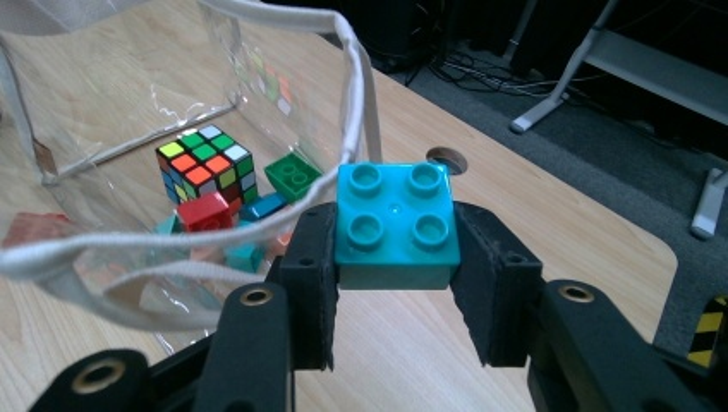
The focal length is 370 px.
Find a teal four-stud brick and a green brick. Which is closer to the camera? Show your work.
Teal four-stud brick: pixel (395, 225), depth ≈ 9.1 cm
Green brick: pixel (294, 175), depth ≈ 31.9 cm
Depths: 9.1 < 31.9
Closer: teal four-stud brick
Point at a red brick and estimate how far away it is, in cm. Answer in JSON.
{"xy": [205, 212], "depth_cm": 25.8}
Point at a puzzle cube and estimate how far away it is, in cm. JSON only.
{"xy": [205, 163], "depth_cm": 29.6}
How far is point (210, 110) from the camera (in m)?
0.423
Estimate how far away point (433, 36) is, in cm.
180.2
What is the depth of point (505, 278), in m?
0.068
